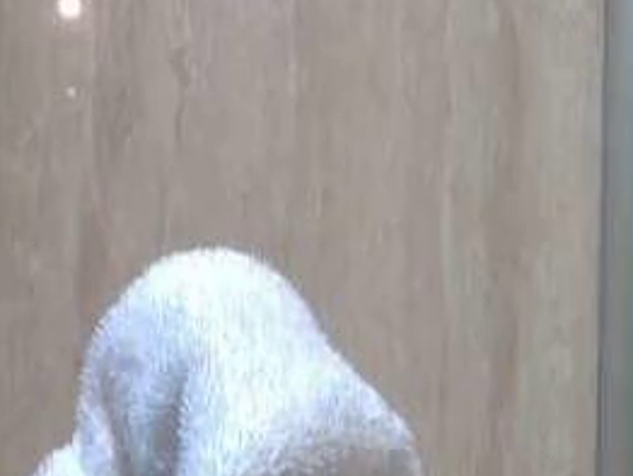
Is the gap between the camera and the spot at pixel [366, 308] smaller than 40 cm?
nope

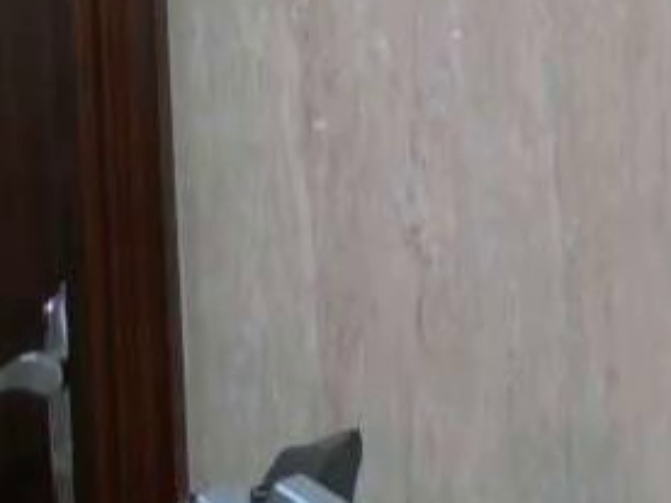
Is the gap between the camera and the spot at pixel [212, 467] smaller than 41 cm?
nope

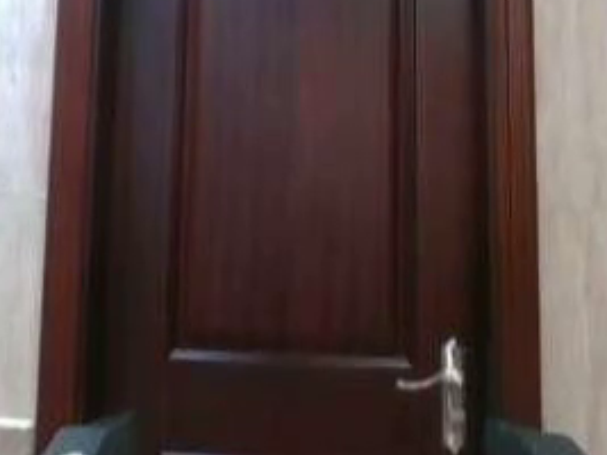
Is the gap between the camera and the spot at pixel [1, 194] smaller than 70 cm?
nope

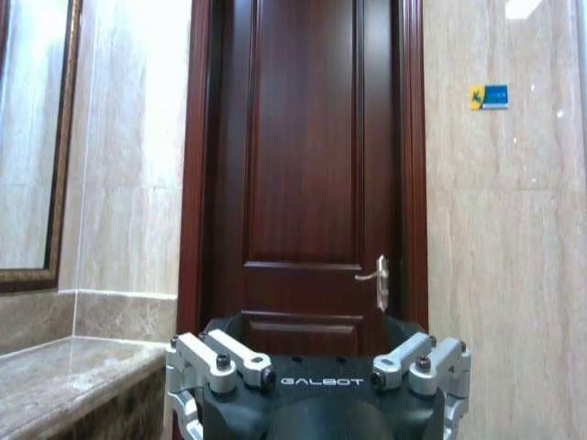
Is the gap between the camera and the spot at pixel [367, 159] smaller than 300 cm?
yep

